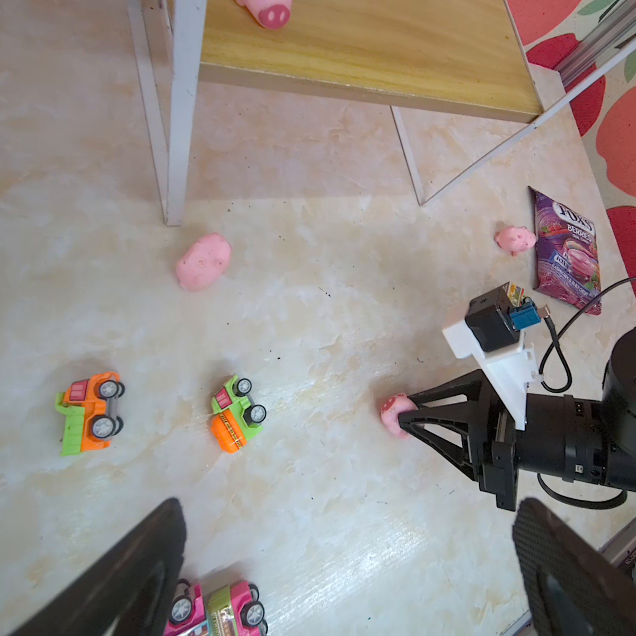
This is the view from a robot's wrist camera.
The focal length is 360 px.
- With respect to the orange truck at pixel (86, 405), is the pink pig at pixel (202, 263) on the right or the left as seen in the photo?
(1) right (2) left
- 1
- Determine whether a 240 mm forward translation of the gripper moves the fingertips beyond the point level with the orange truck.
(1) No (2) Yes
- 2
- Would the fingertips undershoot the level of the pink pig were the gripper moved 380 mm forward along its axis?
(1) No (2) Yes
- 1
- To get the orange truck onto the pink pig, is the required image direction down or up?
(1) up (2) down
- 1
